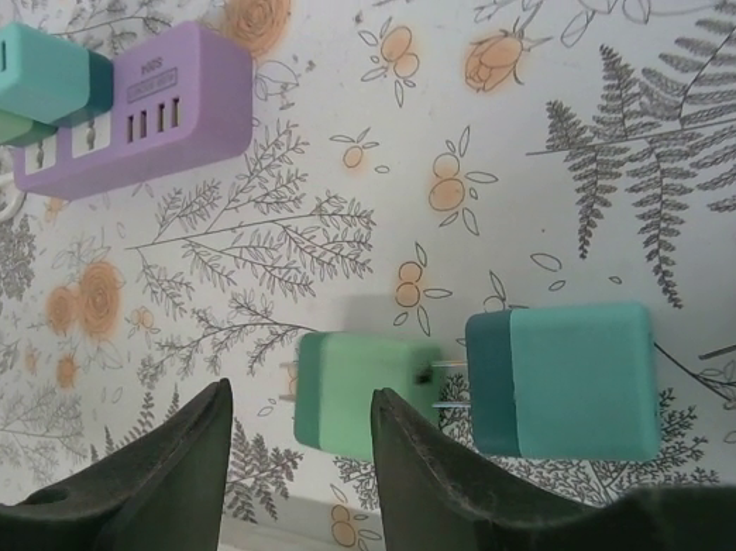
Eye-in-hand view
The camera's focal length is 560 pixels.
Prompt: Which item is farther from the fingertips of the robot's gripper, the teal plug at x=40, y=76 or the socket strip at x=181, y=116?
a) the socket strip
b) the teal plug
Response: b

Prompt: Going by the photo, to move the teal plug to where the green block at x=343, y=367 is, would you go right or left?
a) right
b) left
Response: a

Prompt: Which vertical direction in the frame gets the socket strip over to the green block at x=343, y=367?
a) up
b) down
Response: b

